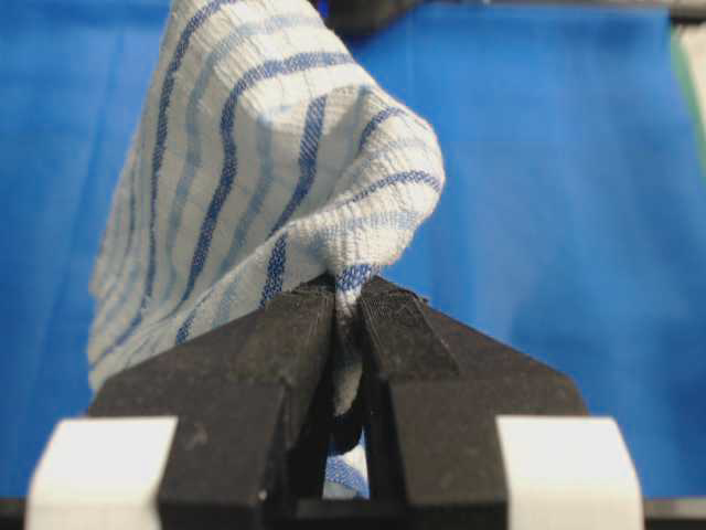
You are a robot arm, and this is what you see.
Prompt: the depth at the spot at pixel column 704, row 286?
Response: 538 mm

Prompt: the depth at the spot at pixel column 180, row 426?
Response: 87 mm

Prompt: the depth at the spot at pixel column 449, row 141?
Response: 607 mm

Prompt: the depth at the spot at pixel column 464, row 334?
Response: 112 mm

Prompt: the depth at the spot at pixel column 98, row 219?
Response: 554 mm

